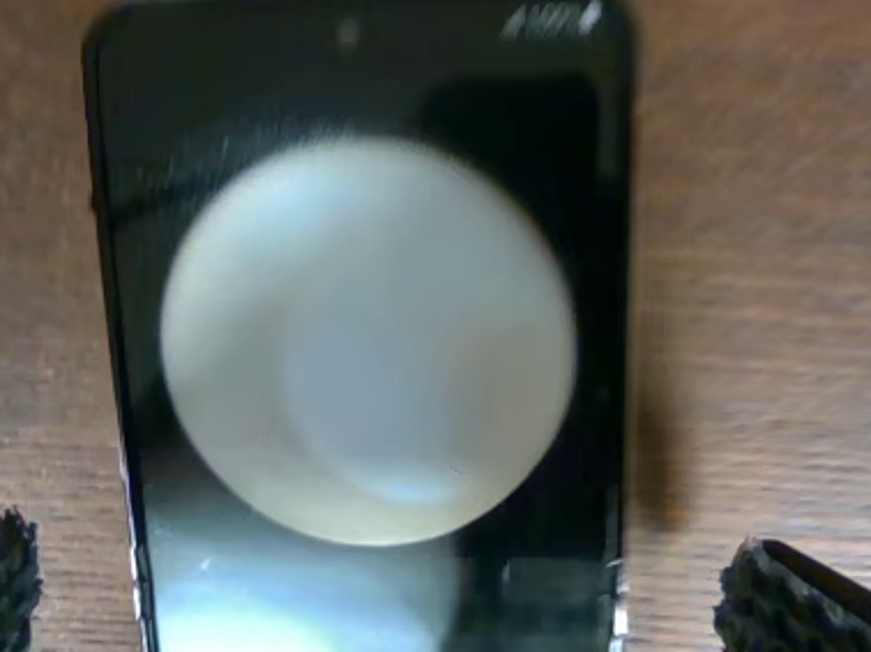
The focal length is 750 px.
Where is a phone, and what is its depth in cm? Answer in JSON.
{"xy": [360, 123], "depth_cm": 9.7}
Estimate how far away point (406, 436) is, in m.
0.10
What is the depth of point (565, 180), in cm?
9.7
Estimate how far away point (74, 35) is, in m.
0.11
